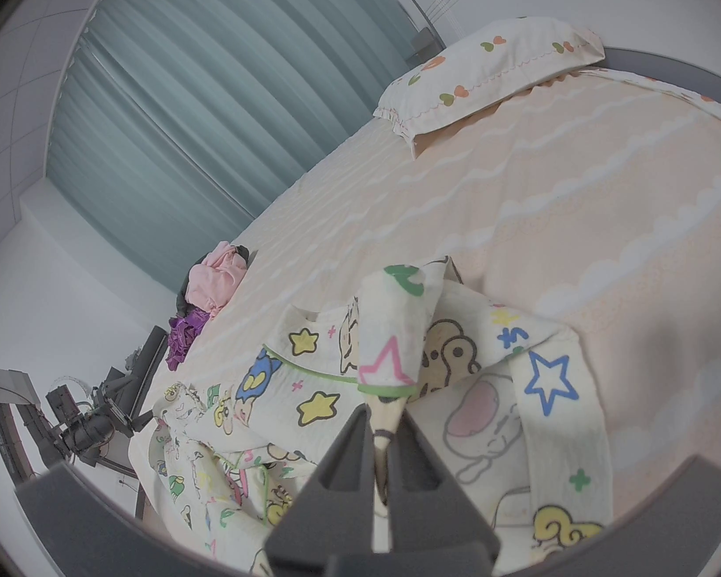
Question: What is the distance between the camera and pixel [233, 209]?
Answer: 159.9 centimetres.

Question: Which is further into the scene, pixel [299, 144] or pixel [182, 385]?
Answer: Pixel [299, 144].

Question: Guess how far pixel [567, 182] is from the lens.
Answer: 11.7 centimetres.

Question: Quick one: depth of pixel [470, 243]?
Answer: 14.9 centimetres.

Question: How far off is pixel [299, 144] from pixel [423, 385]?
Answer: 159.2 centimetres.

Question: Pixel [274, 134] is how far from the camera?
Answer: 123.5 centimetres.

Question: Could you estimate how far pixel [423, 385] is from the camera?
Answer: 9.5 centimetres.

